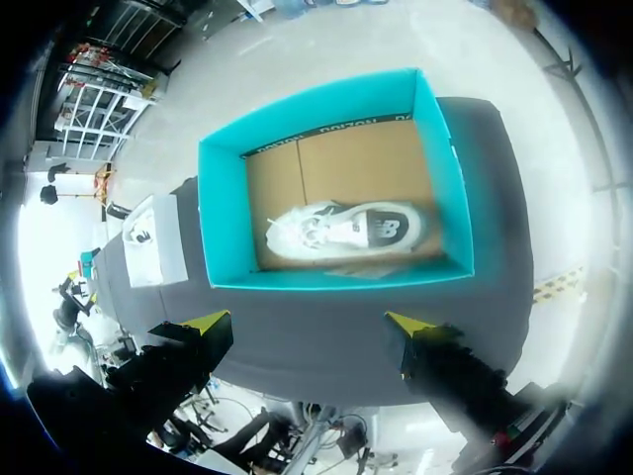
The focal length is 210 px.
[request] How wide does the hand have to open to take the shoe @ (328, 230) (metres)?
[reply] roughly 0.077 metres
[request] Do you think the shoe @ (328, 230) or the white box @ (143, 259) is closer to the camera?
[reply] the shoe
